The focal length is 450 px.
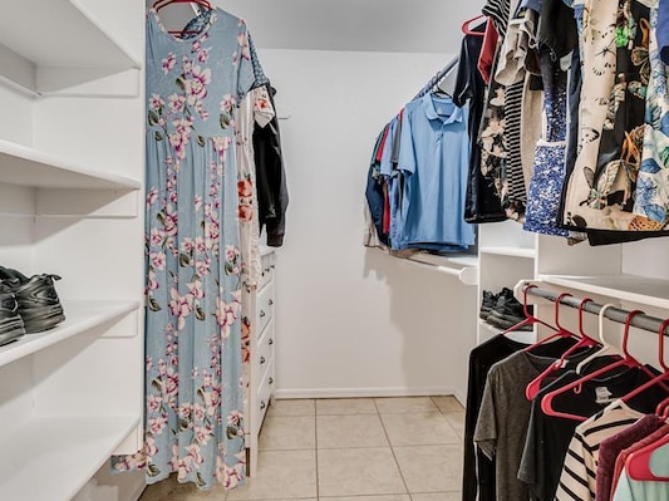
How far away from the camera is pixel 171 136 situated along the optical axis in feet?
4.83

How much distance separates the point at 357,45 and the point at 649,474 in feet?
8.78

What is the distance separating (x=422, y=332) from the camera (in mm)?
3010

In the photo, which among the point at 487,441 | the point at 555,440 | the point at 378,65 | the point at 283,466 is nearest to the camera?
the point at 555,440

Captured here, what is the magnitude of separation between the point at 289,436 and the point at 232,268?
4.29 feet

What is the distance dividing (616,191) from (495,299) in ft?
3.54

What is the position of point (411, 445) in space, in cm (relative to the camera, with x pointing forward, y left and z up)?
(229, -39, -98)

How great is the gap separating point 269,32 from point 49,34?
1.76 m

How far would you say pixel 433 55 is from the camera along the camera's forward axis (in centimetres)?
292

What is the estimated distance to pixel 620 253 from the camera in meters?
1.31

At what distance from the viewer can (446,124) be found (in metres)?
2.13

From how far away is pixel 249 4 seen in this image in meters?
2.30

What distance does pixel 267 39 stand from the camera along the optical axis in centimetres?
271

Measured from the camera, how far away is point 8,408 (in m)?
1.15

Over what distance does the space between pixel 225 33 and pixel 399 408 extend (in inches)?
90.0

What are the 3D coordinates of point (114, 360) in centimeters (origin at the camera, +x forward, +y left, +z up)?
(128, 63, -31)

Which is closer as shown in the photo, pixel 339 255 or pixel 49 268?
pixel 49 268

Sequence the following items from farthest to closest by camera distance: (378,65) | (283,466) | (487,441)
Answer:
1. (378,65)
2. (283,466)
3. (487,441)

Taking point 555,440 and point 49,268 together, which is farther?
point 49,268

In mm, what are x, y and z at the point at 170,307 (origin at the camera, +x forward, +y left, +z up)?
(1489, 549, -187)

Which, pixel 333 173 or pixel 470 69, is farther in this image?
pixel 333 173

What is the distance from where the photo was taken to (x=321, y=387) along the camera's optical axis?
298 centimetres

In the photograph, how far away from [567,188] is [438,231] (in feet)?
4.49
